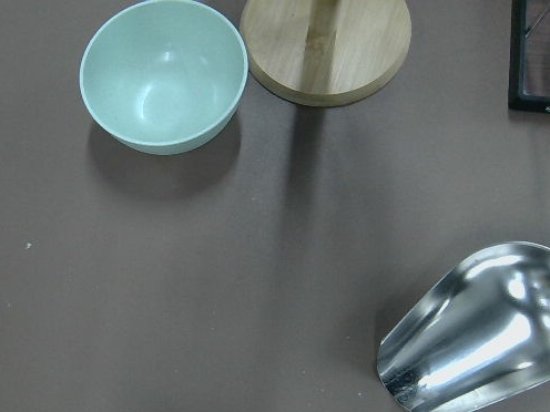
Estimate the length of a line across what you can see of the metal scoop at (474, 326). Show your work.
Real size ≈ 9.3 cm
Opposite edges: (452, 270), (503, 397)
Size in pixels = √((503 − 452)² + (397 − 270)²) = 137 px
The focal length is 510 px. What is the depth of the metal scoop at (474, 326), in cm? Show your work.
Depth = focal length × real size / size in pixels = 510 × 9.3 / 137 = 34.6 cm
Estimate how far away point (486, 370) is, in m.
0.354
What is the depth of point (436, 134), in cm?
42.7
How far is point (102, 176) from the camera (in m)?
0.446
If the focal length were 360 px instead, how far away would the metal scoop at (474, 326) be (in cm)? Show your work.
Depth = focal length × real size / size in pixels = 360 × 9.3 / 137 = 24.4 cm
